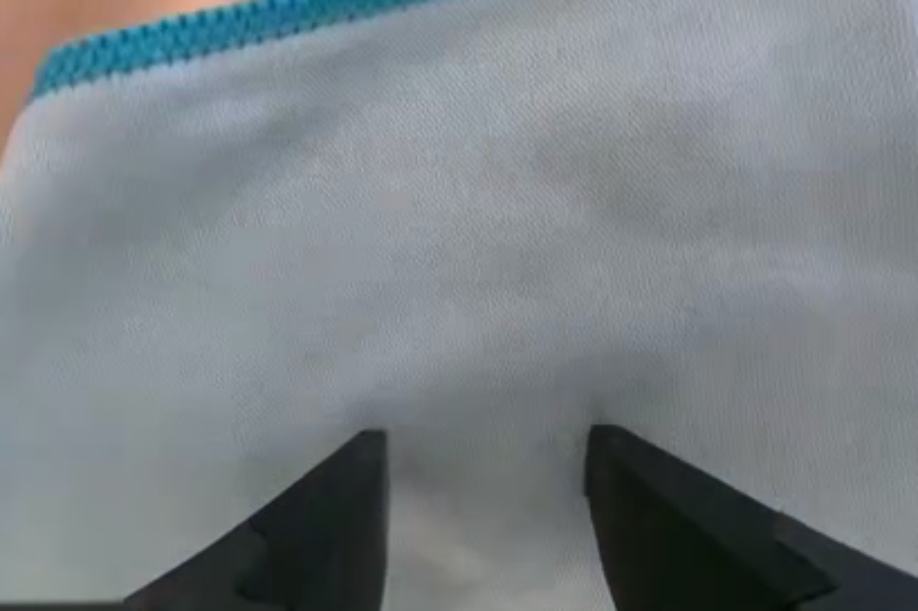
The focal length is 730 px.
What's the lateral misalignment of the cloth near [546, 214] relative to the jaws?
Best guess: 0.008 m to the right.
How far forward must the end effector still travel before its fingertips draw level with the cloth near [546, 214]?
About 0.006 m.
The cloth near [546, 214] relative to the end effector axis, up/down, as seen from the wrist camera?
Just 0.036 m up.
